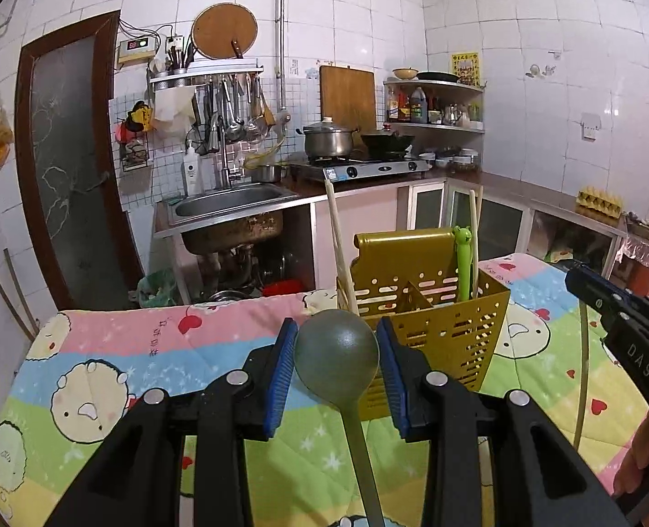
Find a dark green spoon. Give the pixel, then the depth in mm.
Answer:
(336, 354), 106 mm

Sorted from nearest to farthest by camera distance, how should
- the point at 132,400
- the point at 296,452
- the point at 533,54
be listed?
the point at 296,452, the point at 132,400, the point at 533,54

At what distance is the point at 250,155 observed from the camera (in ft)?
4.567

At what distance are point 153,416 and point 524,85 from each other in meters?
2.195

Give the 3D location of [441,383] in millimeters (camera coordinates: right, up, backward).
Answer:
(32, -34, -69)

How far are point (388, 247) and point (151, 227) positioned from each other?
4.678 ft

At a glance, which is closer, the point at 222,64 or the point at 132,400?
the point at 132,400

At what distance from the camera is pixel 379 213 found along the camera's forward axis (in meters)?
1.396

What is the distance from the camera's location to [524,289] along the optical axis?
40.3 centimetres

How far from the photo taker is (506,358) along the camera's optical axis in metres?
0.289

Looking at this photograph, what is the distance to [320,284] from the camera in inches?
52.09

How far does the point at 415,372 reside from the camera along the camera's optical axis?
79mm

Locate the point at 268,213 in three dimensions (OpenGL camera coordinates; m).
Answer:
(-0.223, 0.199, -1.097)

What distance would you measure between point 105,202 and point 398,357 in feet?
5.140

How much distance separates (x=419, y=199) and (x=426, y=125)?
637mm

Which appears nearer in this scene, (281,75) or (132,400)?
(132,400)

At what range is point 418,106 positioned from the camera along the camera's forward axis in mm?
1686

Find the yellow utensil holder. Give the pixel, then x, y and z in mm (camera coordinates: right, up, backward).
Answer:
(441, 327), at (95, -53, -212)

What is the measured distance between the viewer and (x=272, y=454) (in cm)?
21.5

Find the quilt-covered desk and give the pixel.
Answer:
(108,354)
